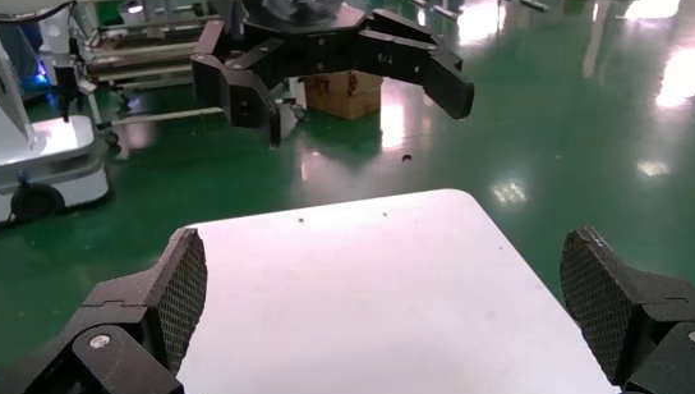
Distance from the spot at pixel (x=42, y=271) to the white table @ (x=374, y=325), in feet?
=> 4.9
What distance separates the white table @ (x=374, y=325) from the camera, in feet?
=> 2.5
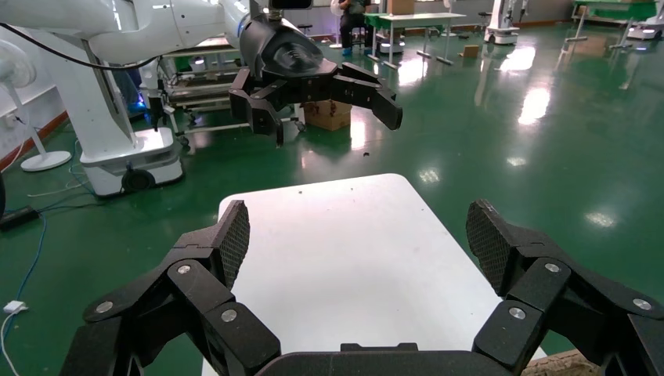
Distance from the spot at pixel (x=59, y=193) to the bench @ (x=352, y=251), in feet?
=> 7.2
What distance separates the bench @ (x=352, y=251) from the camera, in feet?
=> 2.6
